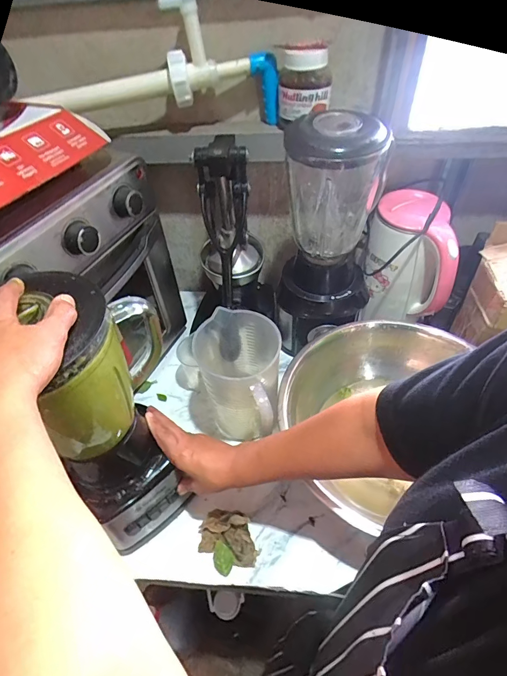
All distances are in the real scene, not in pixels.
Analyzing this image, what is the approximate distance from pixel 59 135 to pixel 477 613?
1.893ft

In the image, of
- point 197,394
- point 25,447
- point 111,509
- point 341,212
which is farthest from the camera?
point 197,394

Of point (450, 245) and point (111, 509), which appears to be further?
point (450, 245)

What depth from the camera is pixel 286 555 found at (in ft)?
1.790

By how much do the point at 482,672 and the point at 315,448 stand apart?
0.242m

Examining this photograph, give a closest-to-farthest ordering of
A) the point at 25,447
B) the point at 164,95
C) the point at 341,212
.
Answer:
the point at 25,447
the point at 341,212
the point at 164,95

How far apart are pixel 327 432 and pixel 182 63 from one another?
0.545 meters

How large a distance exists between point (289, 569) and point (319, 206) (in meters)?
0.515

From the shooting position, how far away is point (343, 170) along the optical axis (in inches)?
19.22

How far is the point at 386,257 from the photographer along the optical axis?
27.27 inches

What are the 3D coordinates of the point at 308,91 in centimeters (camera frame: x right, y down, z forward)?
(8.0, -36.3, 55.8)

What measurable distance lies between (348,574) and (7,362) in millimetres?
513

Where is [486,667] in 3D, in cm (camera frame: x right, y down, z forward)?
(10.0, 14.1, 16.3)

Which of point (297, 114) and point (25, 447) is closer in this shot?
point (25, 447)

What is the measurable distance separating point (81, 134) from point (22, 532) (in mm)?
470

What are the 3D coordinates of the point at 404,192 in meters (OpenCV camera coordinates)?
(0.267, -0.258, 0.669)

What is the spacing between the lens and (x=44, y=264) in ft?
1.476

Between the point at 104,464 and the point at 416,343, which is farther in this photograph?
the point at 416,343

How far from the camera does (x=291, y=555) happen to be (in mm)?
548

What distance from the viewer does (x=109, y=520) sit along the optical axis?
0.487 m

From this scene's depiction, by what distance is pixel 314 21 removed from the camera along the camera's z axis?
21.86 inches

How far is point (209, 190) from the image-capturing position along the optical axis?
1.958ft

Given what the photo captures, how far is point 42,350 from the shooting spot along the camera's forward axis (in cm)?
28.3
